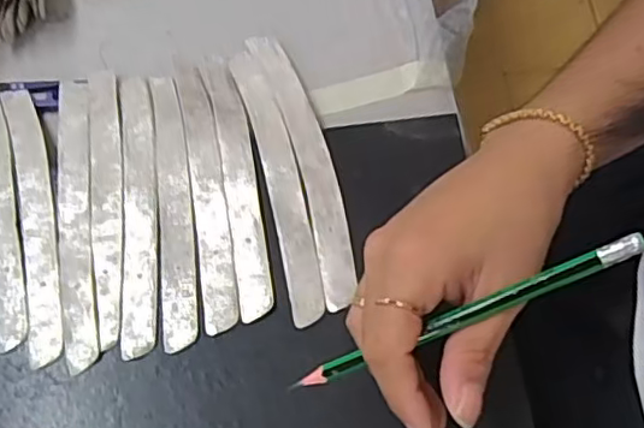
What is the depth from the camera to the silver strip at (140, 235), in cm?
40.6
